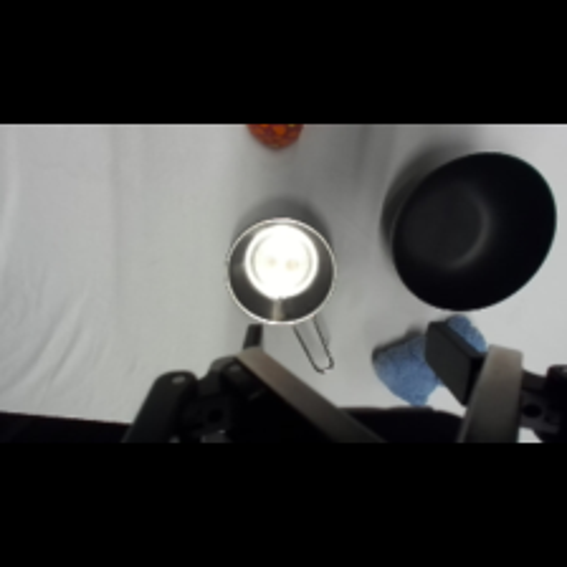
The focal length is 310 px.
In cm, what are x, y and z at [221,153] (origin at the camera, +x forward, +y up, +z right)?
(36.8, 16.2, -7.6)

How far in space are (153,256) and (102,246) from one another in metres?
0.067

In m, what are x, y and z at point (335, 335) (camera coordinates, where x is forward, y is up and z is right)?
(0.439, -0.069, 0.073)

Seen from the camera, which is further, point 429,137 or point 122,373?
point 122,373

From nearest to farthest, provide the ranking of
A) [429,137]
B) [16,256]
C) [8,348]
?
1. [429,137]
2. [16,256]
3. [8,348]

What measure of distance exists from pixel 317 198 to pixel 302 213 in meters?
0.026

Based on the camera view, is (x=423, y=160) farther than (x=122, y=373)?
No

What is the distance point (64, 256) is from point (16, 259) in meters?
0.065

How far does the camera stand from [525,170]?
315mm

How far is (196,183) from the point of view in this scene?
37.9 centimetres

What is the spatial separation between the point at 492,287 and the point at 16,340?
65.0cm

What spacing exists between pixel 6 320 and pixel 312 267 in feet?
1.443

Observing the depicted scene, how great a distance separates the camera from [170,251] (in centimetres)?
40.5

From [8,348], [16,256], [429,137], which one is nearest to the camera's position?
[429,137]

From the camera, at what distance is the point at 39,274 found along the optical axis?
41.5 centimetres

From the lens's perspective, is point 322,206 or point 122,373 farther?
point 122,373

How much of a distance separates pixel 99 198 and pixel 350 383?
1.403ft

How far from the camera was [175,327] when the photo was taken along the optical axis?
43.9 cm

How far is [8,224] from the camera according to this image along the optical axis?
1.296 ft

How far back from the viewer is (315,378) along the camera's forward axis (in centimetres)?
46.1

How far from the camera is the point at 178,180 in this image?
37.8 cm

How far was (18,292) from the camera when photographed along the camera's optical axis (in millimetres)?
422

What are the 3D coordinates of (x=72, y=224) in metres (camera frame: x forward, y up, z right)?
(0.395, 0.082, -0.274)
